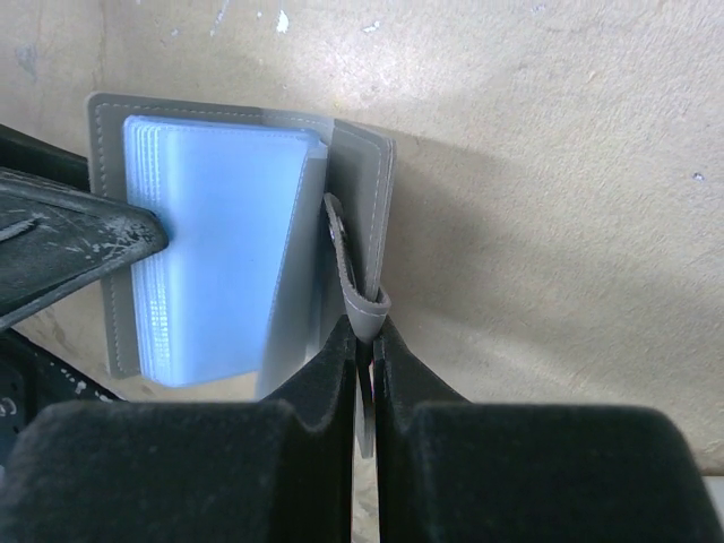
Identify whichever of the spot at pixel 448,260 and the spot at pixel 20,232 lies farther from the camera.
The spot at pixel 448,260
Based on this photo, what's the distance between the spot at pixel 234,330 and the spot at pixel 605,365?
13.7 centimetres
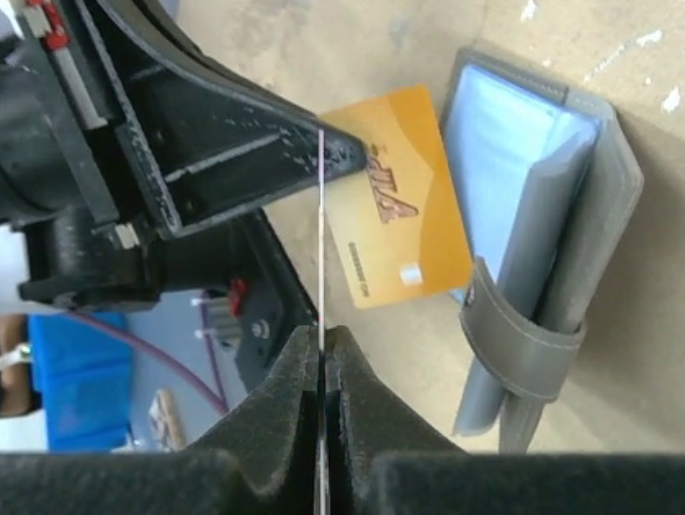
Identify whichever of the spot at pixel 102,301 and the spot at pixel 391,2 lies farther from the camera.
The spot at pixel 102,301
Based on this photo, what's the distance between the spot at pixel 349,46 and the spot at pixel 196,422?
43.3 centimetres
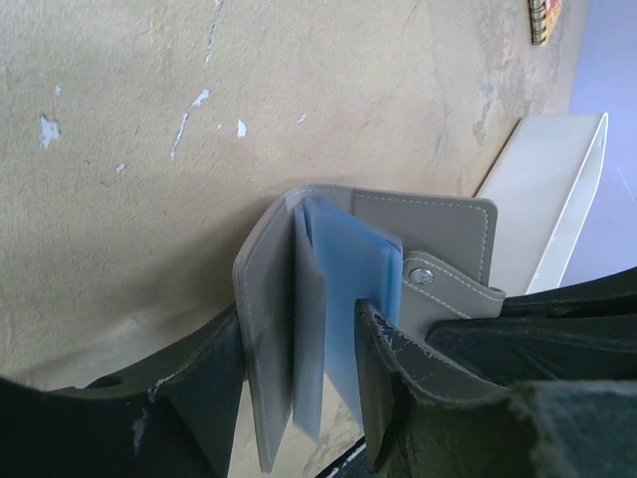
Identify whichever of the spot at pixel 293,358 and the spot at pixel 245,347 lies farther from the camera.
The spot at pixel 293,358
Based on this photo, what's the distance between the spot at pixel 147,286 and the spot at pixel 145,327?
1.7 centimetres
